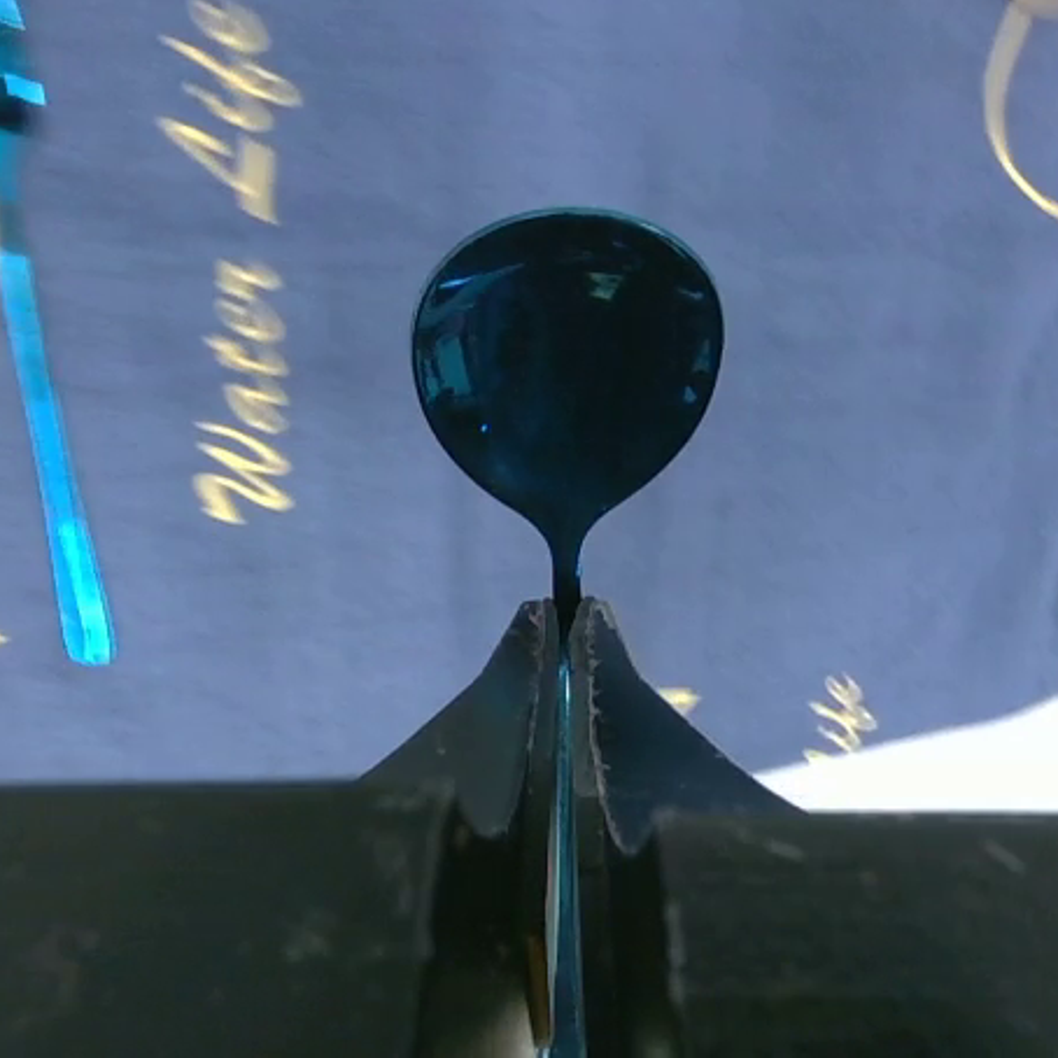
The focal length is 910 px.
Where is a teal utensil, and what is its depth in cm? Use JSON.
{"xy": [45, 429], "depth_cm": 27.5}
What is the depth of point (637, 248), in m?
0.119
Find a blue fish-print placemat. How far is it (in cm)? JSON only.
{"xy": [851, 287], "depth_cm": 34.9}
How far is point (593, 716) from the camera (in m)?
0.094
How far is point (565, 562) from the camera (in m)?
0.139
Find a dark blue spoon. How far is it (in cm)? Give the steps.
Pixel: (567, 381)
Edges: (476, 484), (648, 226)
Span in the image = sqrt((648 - 476)^2 + (484 - 226)^2) = 310 px
Real span: about 4.3 cm
Distance = focal length * real span / span in the image = 910 * 4.3 / 310 = 12.6 cm
